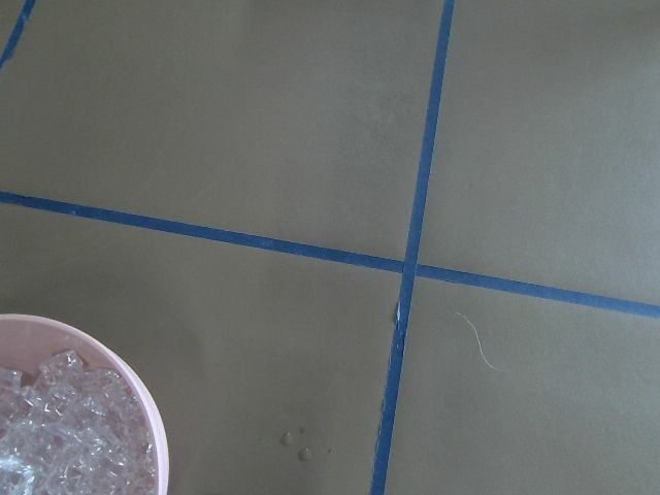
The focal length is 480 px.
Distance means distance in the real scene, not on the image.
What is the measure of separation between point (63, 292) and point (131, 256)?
0.199 feet

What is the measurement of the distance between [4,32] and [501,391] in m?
0.55

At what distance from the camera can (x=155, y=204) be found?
16.09 inches

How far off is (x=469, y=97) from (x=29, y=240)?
1.325ft

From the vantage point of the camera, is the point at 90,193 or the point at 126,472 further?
the point at 90,193

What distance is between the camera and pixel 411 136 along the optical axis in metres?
0.42

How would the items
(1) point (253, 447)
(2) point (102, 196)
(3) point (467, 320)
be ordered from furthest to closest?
(2) point (102, 196) > (3) point (467, 320) > (1) point (253, 447)

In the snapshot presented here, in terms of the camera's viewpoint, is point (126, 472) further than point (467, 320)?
No

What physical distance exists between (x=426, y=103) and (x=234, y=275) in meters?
0.23

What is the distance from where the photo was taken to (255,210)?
0.41 metres

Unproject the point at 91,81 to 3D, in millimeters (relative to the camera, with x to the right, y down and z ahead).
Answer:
(-221, -151, 439)

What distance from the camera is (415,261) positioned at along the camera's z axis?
0.40 metres

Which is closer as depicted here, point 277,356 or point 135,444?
point 135,444

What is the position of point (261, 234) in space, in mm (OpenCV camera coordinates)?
(-59, -10, 402)

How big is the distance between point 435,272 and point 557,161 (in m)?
0.15

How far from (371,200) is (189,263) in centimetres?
16.2

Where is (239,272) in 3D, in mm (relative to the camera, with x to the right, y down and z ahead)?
(-76, 22, 393)

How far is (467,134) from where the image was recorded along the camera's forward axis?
1.396 feet

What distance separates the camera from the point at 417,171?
1.366ft

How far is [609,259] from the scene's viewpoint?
1.301 ft

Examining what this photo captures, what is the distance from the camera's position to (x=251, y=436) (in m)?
0.36

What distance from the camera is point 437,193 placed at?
41.1 cm

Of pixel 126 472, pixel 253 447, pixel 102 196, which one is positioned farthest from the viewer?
pixel 102 196
